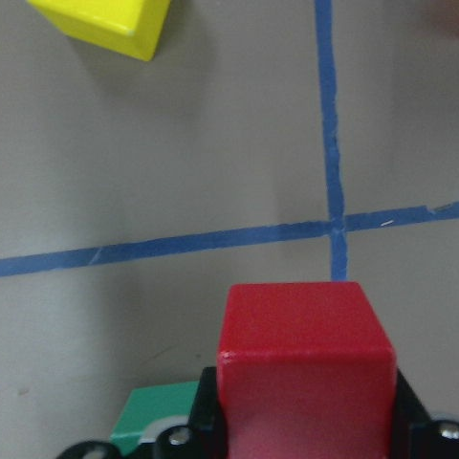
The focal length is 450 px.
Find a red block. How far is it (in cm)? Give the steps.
Pixel: (307, 358)
Endpoints: (218, 370), (396, 370)
Span in pixels = 396 - 218 = 178 px
True span ≈ 5.1 cm
Depth = focal length × true span / span in pixels = 450 × 5.1 / 178 = 12.9 cm
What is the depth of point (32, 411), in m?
0.273
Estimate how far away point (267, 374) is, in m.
0.127
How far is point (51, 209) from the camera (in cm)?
25.3
